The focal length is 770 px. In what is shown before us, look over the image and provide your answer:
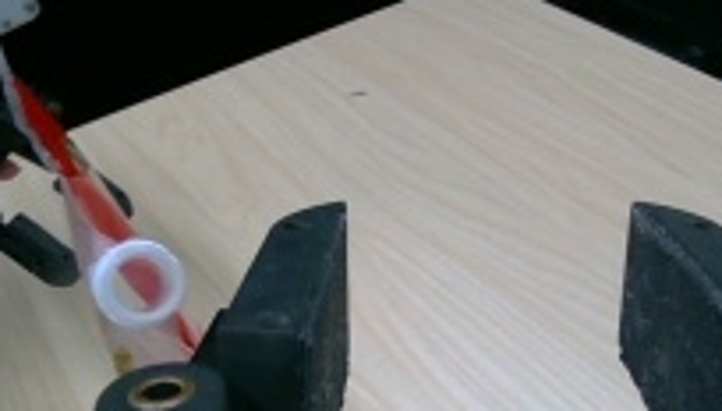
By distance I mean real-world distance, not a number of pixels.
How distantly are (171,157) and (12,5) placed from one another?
23.1 centimetres

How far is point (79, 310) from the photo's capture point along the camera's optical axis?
452 mm

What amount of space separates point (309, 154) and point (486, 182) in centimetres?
12.8

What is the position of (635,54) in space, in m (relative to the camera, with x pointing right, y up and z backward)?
(0.220, 0.121, -0.602)

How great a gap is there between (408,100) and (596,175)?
0.529ft

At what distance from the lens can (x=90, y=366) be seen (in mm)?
418

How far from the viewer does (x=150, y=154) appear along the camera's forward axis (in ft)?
1.865

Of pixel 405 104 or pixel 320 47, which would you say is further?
pixel 320 47

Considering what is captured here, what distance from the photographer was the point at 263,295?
0.078 m

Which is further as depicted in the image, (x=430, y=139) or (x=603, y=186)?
(x=430, y=139)

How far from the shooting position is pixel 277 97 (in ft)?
1.998

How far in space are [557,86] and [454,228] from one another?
0.579ft

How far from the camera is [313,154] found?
54.5cm

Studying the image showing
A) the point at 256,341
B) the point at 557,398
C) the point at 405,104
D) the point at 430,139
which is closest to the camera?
the point at 256,341

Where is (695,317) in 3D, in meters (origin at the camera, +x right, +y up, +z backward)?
(0.035, -0.012, -0.078)

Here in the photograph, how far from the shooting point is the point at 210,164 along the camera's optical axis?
1.803 feet

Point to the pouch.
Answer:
(69, 193)

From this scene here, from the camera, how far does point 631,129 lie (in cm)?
52.5
